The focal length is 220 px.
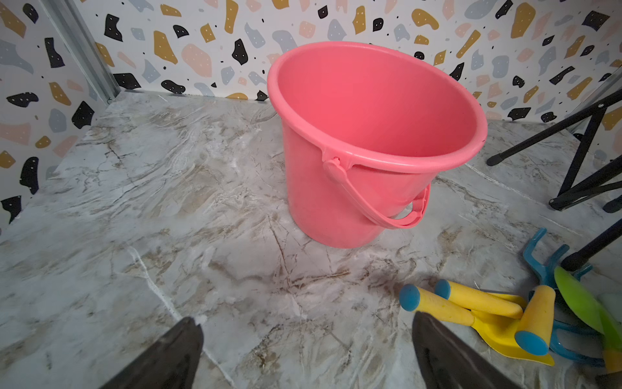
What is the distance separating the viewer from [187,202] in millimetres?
324

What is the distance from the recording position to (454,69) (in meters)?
0.503

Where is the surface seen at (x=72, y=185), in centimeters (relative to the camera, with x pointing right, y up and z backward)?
(-34.3, 2.4, -31.8)

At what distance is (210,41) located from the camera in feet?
1.410

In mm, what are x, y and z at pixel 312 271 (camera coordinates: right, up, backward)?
(6, -84, -285)

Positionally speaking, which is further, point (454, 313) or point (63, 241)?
point (63, 241)

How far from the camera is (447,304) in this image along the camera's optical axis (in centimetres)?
23.8

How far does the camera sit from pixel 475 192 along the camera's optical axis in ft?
1.332

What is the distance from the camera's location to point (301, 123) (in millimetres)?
166

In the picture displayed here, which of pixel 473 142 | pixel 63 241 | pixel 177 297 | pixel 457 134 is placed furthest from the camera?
pixel 63 241

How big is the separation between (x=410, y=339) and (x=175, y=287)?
28.0 centimetres

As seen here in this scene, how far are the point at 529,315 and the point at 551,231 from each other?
0.756 feet

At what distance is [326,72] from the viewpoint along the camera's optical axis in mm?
274

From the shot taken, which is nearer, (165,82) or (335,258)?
(335,258)

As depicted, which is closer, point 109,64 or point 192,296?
point 192,296

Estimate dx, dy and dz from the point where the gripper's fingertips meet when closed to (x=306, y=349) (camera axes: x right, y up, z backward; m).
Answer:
(-0.001, -0.098, -0.141)

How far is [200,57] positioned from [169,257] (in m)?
0.389

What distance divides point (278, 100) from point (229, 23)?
1.150 feet

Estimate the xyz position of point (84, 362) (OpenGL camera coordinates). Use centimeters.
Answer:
(-21.5, -14.4, -20.9)

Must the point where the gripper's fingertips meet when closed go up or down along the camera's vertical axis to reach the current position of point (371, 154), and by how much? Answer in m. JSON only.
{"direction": "up", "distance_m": 0.081}

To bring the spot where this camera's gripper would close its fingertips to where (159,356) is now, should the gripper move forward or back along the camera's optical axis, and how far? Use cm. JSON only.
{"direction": "back", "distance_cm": 2.6}

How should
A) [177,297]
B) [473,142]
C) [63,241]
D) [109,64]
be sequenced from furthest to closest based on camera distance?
1. [109,64]
2. [63,241]
3. [177,297]
4. [473,142]

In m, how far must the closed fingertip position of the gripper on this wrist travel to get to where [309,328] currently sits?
0.173

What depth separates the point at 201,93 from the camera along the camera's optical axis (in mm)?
505

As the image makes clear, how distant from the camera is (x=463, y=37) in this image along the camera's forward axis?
45.6 centimetres

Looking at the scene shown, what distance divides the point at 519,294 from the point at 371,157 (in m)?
0.327

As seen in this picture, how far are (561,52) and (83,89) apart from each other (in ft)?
3.280
